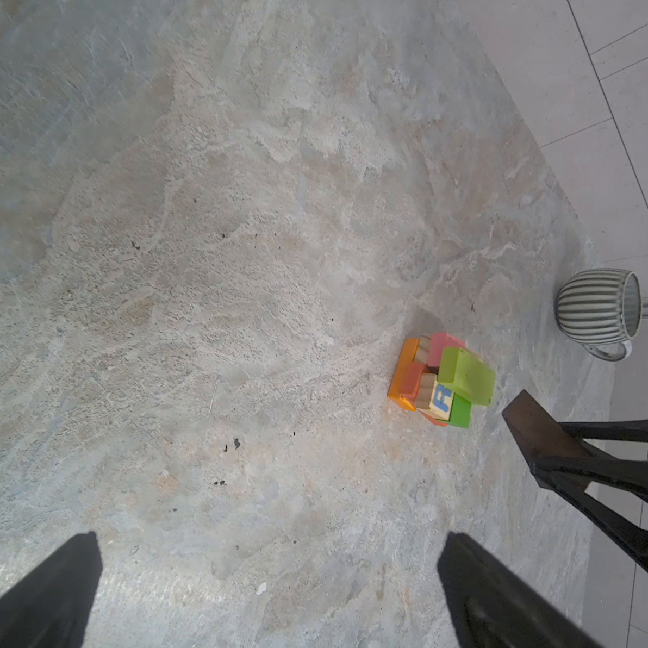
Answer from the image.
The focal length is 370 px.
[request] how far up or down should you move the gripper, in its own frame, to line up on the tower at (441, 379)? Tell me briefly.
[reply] Shift 0.075 m down.
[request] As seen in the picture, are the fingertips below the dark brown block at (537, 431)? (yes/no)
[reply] Yes.
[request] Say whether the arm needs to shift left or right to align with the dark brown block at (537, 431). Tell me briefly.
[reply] Should be right.
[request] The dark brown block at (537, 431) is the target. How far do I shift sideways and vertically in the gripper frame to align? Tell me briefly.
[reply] You'd move 0.209 m right and 0.097 m down.
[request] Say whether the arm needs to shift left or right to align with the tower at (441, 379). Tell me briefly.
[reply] Should be right.
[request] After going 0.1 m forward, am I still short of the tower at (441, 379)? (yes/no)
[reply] yes
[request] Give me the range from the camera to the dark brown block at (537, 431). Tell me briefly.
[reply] It's about 0.283 m away.
